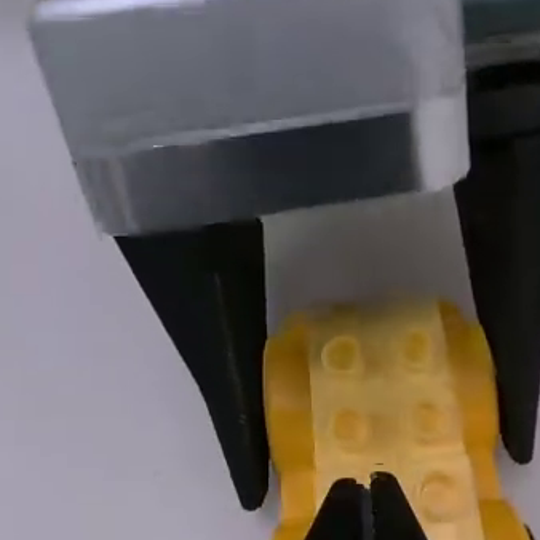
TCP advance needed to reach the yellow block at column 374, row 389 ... 44 millimeters.
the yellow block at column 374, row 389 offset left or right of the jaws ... Right 2 millimeters.
